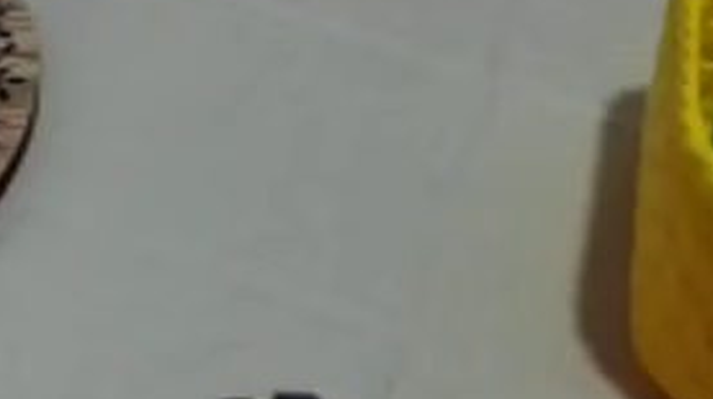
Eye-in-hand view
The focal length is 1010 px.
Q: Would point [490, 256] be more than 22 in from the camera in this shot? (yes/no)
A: No.
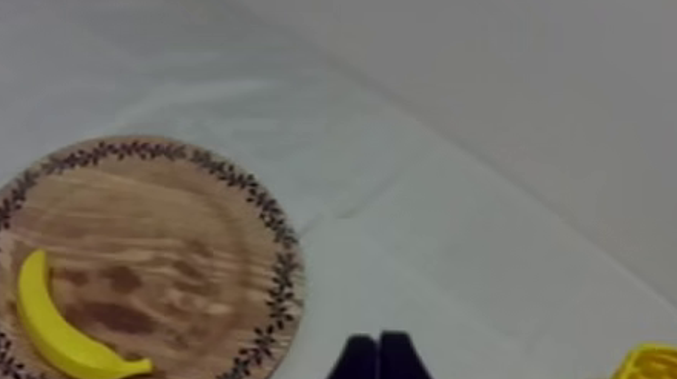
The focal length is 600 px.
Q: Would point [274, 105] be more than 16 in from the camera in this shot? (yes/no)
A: Yes.
